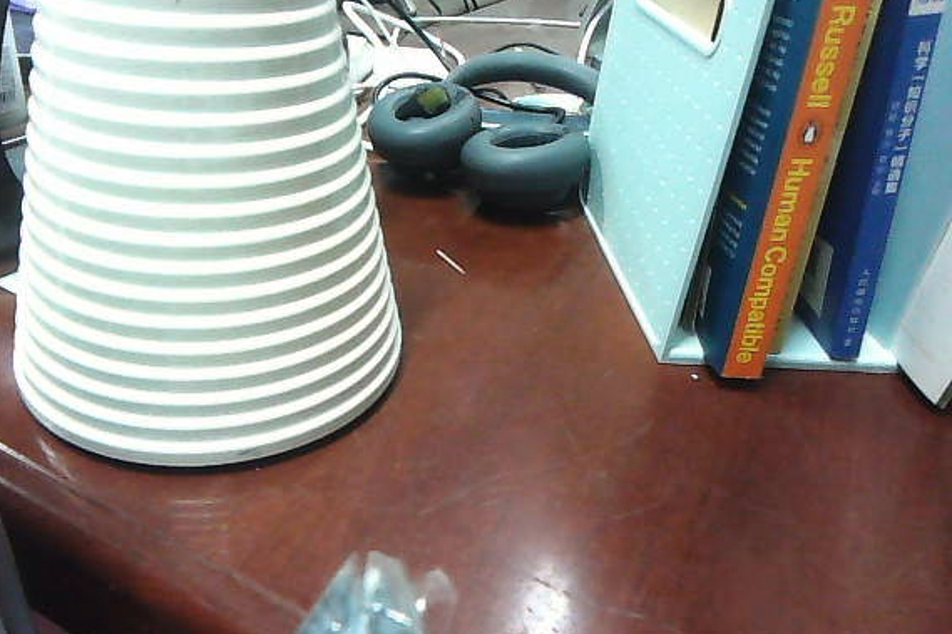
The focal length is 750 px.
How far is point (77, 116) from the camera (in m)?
0.245
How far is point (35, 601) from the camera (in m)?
0.275
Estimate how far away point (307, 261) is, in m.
0.273
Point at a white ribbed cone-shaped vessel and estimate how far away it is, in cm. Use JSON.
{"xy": [201, 196], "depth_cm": 24.8}
